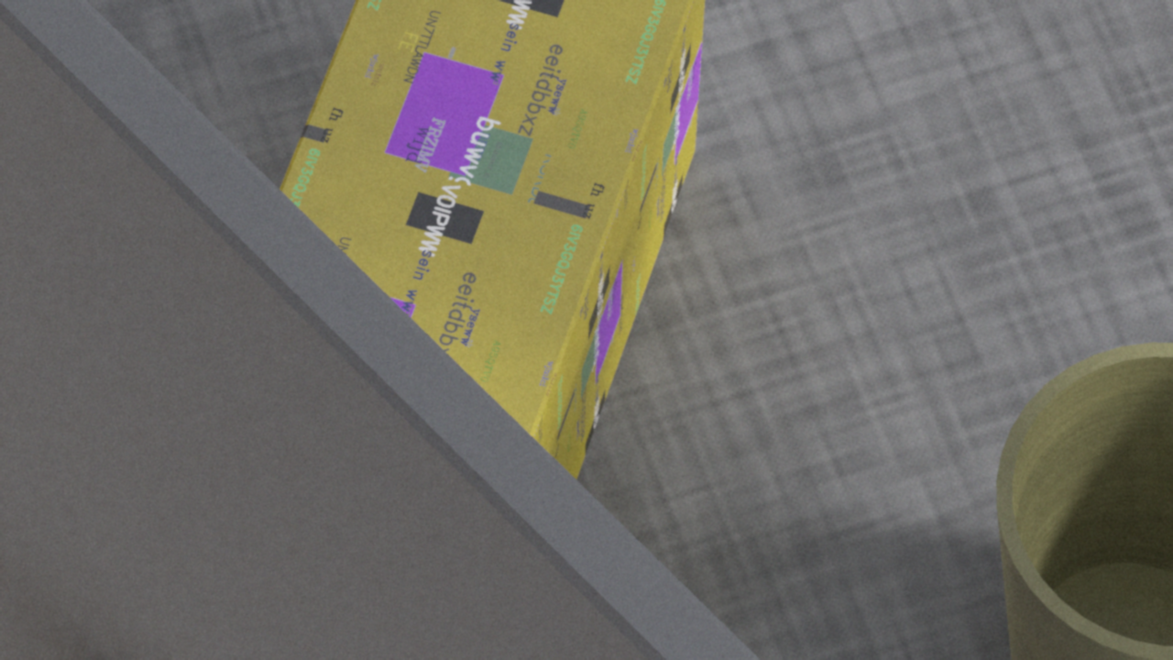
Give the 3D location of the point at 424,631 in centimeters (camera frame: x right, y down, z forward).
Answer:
(-1.7, 3.3, 52.0)

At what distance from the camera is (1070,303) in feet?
3.250

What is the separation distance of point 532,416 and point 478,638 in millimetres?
387

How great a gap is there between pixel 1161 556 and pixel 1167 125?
0.104 meters

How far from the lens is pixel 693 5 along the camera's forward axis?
93.7 cm

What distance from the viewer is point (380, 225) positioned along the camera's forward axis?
91.1 centimetres

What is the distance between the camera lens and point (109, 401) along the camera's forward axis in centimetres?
56.2

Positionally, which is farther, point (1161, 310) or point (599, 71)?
point (1161, 310)

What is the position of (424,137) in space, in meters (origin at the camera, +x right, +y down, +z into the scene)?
(-0.031, -0.037, 0.919)

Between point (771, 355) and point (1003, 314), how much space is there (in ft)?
0.161

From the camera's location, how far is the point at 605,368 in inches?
37.93

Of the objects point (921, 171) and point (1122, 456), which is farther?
point (921, 171)

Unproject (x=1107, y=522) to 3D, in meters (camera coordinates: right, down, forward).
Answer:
(0.103, 0.038, 0.946)

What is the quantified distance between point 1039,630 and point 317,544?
1.251 feet

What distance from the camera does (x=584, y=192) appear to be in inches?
36.00

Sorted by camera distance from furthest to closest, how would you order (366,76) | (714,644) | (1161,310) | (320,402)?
(1161,310) > (366,76) > (320,402) > (714,644)

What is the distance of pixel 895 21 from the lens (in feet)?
3.351

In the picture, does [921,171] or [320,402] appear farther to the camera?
[921,171]

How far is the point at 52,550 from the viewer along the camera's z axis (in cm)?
63.3

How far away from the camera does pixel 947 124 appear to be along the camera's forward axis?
3.313 ft

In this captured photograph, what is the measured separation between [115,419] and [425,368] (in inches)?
3.75

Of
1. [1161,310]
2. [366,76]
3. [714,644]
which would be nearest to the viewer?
[714,644]

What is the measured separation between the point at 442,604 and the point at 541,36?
431 millimetres
